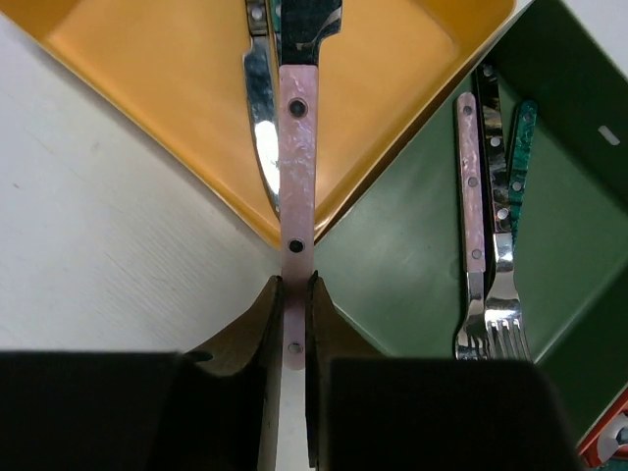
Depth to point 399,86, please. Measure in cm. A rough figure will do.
25 cm from the camera.
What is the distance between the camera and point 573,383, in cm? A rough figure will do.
It's roughly 24 cm from the lens.
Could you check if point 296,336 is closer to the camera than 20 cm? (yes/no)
yes
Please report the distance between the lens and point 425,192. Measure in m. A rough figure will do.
Approximately 0.25 m.
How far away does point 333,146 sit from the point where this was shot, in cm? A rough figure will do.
It's 25 cm away.
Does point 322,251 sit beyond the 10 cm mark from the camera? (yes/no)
yes
